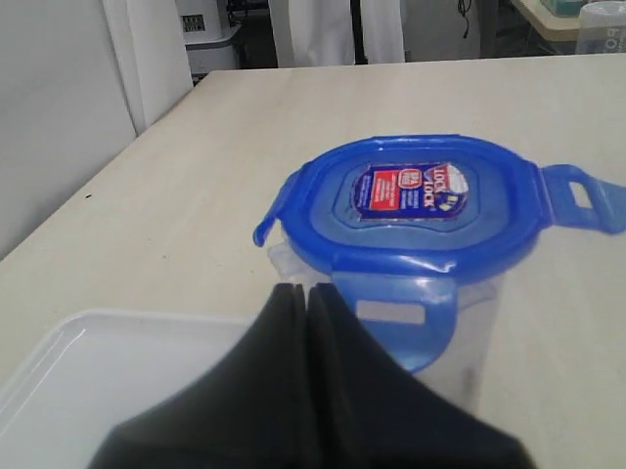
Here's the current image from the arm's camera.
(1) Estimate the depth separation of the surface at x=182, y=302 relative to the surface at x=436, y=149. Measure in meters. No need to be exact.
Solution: 0.20
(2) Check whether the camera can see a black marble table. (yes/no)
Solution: No
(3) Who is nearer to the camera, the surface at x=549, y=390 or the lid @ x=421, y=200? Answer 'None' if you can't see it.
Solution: lid @ x=421, y=200
